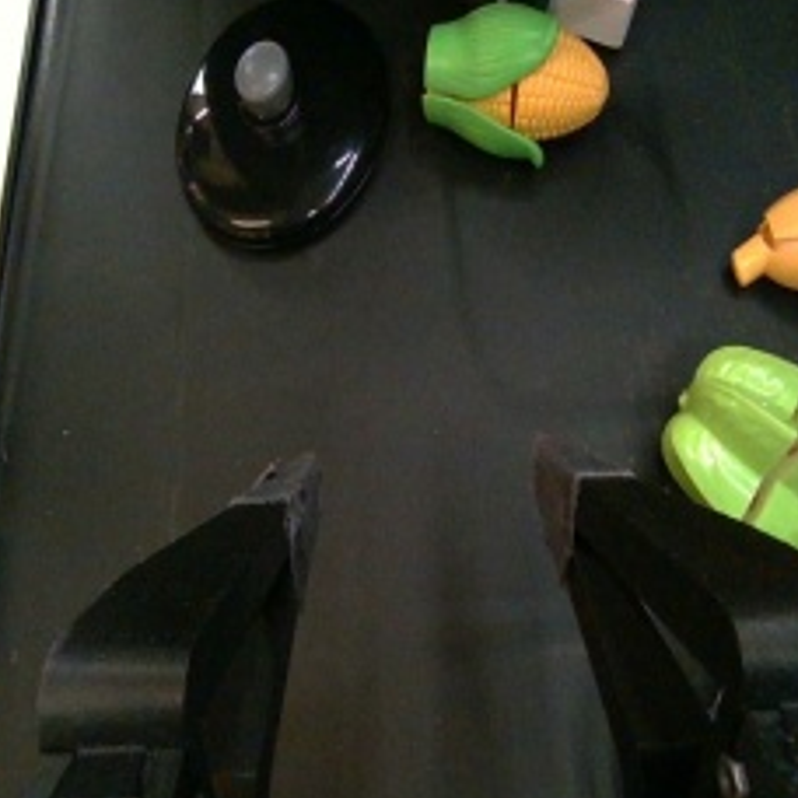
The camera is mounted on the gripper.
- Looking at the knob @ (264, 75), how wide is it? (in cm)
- 2.7 centimetres.
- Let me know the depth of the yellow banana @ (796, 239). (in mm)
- 210 millimetres.
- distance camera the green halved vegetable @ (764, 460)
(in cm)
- 18.0 centimetres.
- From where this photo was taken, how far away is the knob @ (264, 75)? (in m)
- 0.258 metres.
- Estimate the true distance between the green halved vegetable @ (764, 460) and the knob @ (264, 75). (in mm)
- 239 millimetres.
